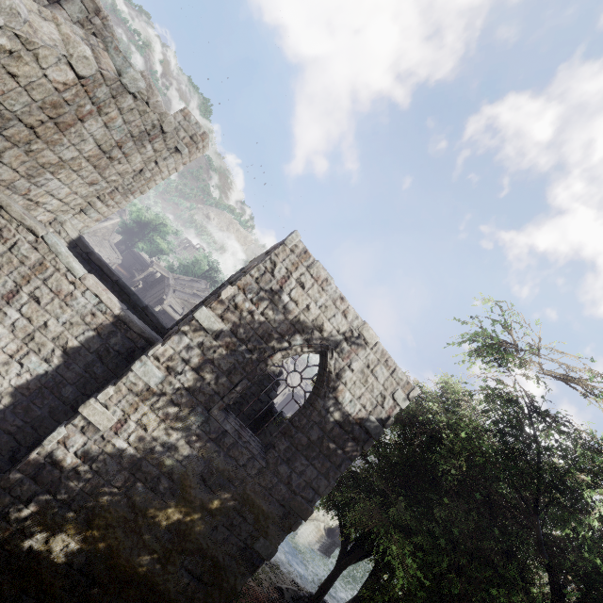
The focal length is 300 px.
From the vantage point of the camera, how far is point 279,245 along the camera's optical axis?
775 cm

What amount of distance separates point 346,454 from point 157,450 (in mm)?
4895

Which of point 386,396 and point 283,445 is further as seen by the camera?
point 386,396

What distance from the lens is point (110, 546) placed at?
22.0ft

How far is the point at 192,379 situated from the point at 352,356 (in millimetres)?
4233

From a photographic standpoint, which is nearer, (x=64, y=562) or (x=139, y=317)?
(x=64, y=562)

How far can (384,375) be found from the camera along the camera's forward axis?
8.79m

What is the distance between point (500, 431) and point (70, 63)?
1131 centimetres

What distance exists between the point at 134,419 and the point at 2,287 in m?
4.37

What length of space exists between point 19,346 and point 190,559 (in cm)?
652

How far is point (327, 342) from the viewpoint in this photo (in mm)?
8195

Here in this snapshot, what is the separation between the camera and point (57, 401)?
7406mm

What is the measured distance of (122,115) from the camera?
805cm

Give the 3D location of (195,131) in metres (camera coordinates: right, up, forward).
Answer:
(-4.03, 6.47, 11.48)

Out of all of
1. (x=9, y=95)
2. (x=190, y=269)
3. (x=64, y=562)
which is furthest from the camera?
(x=190, y=269)

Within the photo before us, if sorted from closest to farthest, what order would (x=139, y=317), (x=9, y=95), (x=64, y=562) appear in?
(x=9, y=95) → (x=64, y=562) → (x=139, y=317)

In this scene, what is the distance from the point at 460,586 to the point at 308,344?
20.4 ft

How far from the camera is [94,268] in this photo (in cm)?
1030

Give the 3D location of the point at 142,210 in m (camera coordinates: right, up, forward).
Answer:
(-25.23, 14.45, 47.91)

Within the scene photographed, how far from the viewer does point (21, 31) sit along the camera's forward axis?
4.89 m

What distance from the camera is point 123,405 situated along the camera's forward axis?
22.0 feet

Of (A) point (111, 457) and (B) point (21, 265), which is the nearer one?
(A) point (111, 457)

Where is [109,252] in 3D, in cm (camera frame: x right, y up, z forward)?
(-2234, 576, 3512)
